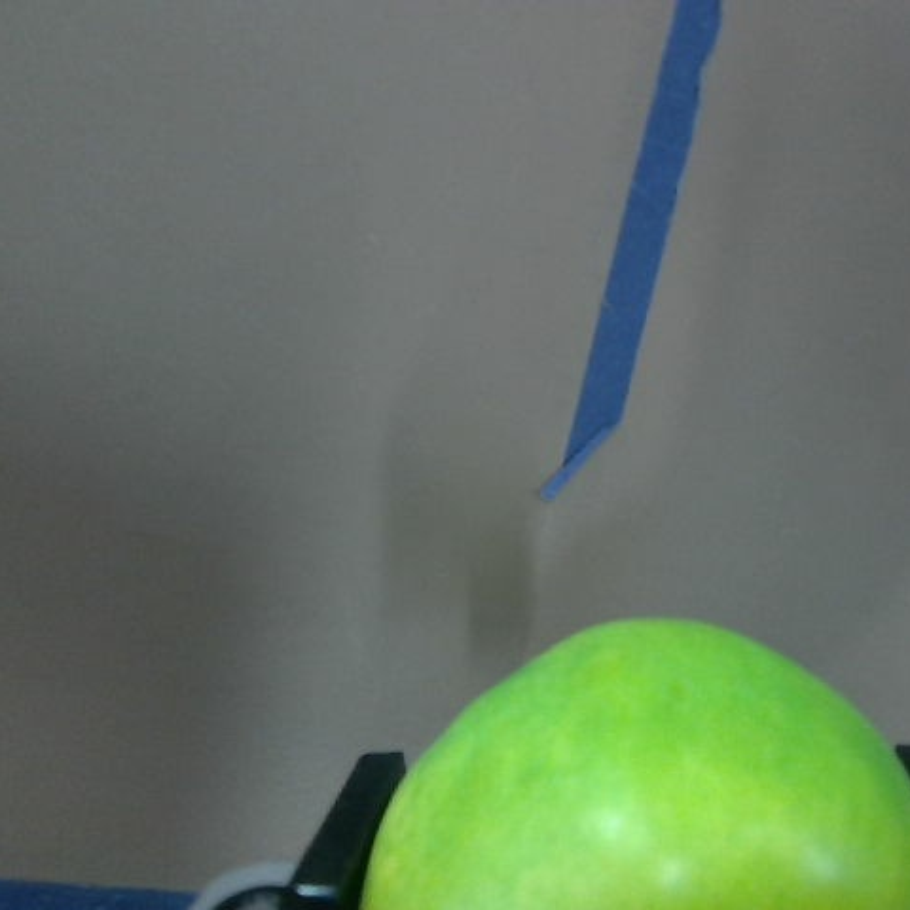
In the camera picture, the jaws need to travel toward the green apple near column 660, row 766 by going up.
